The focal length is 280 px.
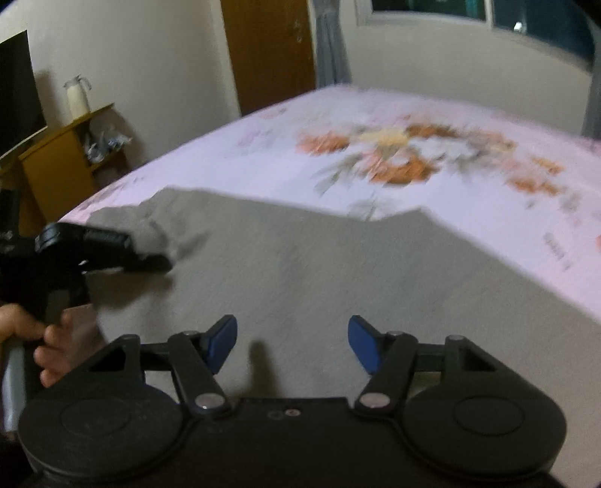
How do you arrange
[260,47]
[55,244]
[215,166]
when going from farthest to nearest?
[260,47] → [215,166] → [55,244]

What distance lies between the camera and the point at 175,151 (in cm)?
58.1

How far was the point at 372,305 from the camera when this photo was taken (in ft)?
0.648

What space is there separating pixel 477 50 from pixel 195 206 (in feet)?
6.046

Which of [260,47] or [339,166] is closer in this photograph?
[339,166]

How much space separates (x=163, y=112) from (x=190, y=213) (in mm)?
2058

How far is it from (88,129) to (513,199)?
1.881 metres

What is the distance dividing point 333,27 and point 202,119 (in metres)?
1.350

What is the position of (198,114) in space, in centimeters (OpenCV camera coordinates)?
(-83.9, -121.2, 208.0)

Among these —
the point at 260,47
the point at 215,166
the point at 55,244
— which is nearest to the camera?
the point at 55,244

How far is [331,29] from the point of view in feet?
4.427

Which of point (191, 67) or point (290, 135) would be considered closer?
point (290, 135)

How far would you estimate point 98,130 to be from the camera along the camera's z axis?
1276 mm

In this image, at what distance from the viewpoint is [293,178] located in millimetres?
395

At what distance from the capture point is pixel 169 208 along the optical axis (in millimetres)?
298

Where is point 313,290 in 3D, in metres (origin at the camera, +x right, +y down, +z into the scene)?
(0.013, 0.026, 0.216)

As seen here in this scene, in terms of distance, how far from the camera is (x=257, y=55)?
1.842 meters

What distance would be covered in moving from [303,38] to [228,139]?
5.418ft

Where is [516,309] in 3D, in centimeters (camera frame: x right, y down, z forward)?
(16.7, 4.1, 16.2)

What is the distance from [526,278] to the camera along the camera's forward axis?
17.3cm

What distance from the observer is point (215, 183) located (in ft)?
1.348

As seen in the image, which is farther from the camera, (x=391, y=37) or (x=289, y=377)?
(x=391, y=37)

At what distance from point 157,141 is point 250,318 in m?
2.169
